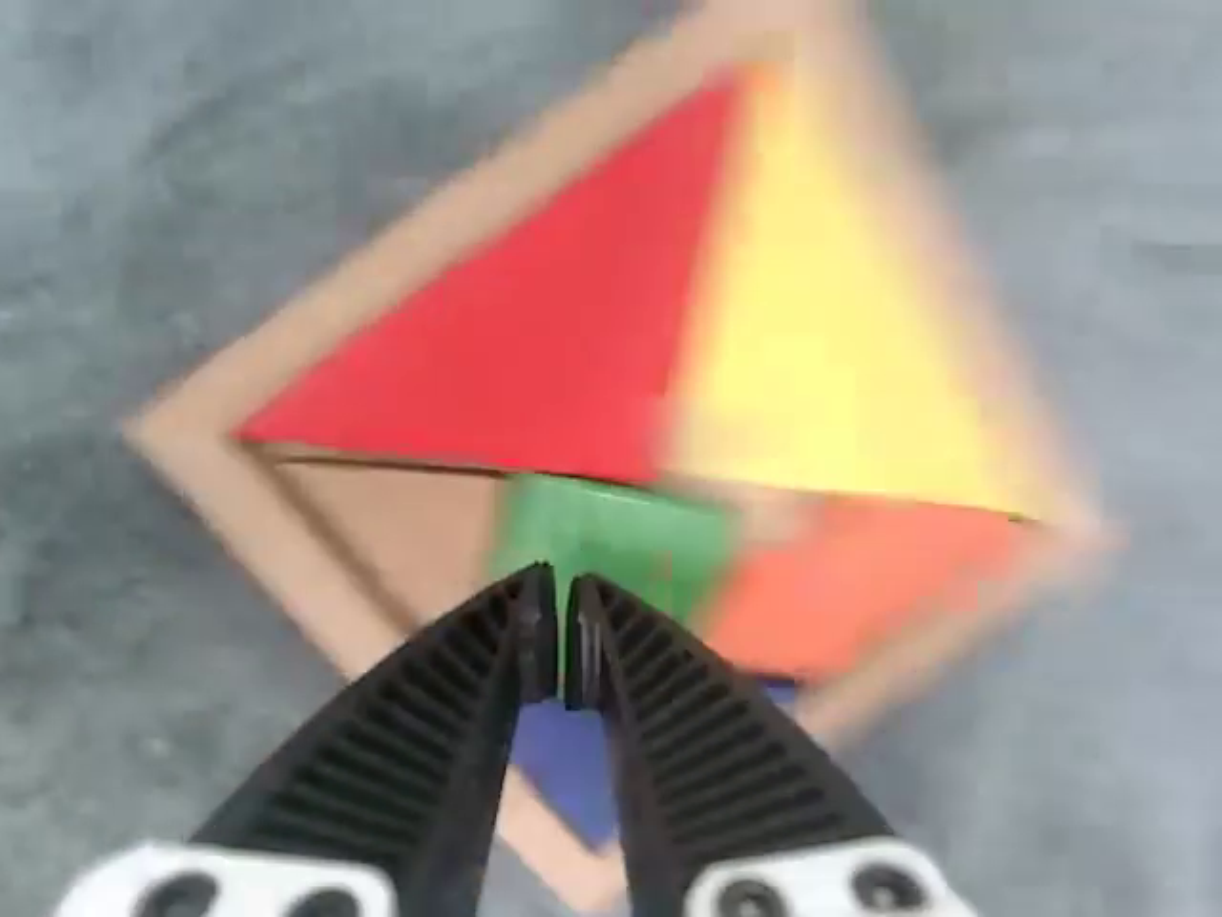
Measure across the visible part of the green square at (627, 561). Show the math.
True span ~ 3.8 cm
Opposite edges: (499, 540), (716, 577)
Span in pixels = sqrt((716 - 499)**2 + (577 - 540)**2) = 220 px
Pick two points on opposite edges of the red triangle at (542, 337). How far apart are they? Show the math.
True span ~ 4.5 cm
Opposite edges: (481, 251), (644, 480)
Span in pixels = sqrt((644 - 481)**2 + (480 - 251)**2) = 281 px
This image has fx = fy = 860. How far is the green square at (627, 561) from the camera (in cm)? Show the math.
Depth = focal length * true span / span in pixels = 860 * 3.8 / 220 = 14.9 cm
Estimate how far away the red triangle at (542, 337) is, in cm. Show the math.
Depth = focal length * true span / span in pixels = 860 * 4.5 / 281 = 13.8 cm
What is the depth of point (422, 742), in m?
0.092
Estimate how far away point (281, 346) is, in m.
0.131
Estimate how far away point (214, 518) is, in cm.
13.5
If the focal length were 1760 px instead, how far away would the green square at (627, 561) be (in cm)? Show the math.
Depth = focal length * true span / span in pixels = 1760 * 3.8 / 220 = 30.4 cm
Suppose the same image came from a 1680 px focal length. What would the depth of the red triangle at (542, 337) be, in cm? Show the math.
Depth = focal length * true span / span in pixels = 1680 * 4.5 / 281 = 26.9 cm
